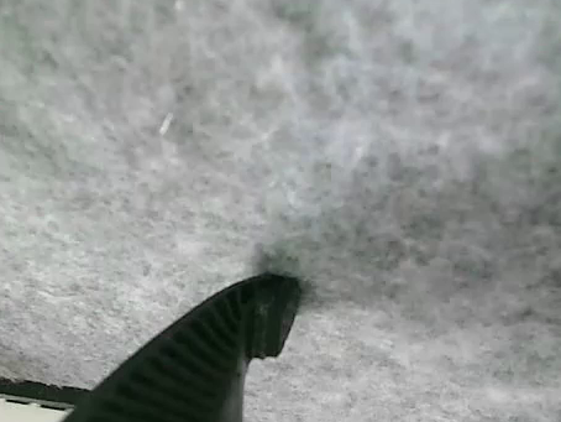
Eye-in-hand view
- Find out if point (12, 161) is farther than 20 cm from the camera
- No.
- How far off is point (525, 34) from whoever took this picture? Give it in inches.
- 2.6 in.
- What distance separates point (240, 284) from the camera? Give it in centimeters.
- 11.2 cm.
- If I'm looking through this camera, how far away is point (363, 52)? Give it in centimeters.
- 7.4 cm.
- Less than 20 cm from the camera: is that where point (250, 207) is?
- Yes.
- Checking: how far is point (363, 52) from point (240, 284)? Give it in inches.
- 2.2 in.
